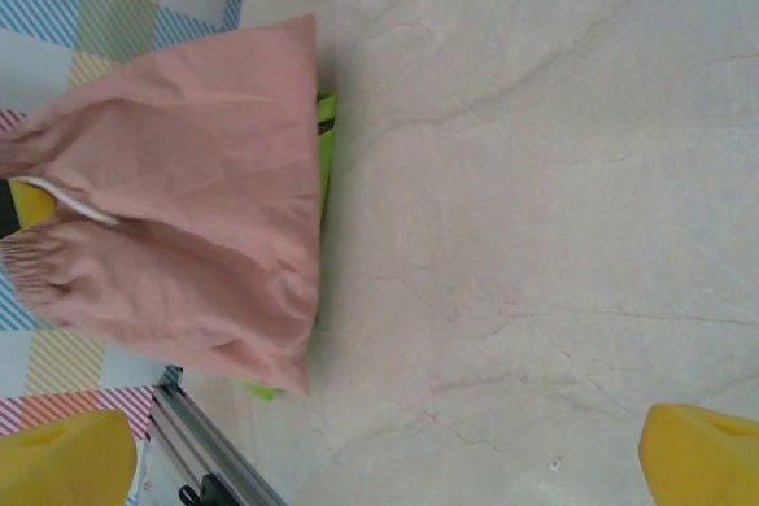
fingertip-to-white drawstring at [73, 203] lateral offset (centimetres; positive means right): -23.0
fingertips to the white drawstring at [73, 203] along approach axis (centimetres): 28.3
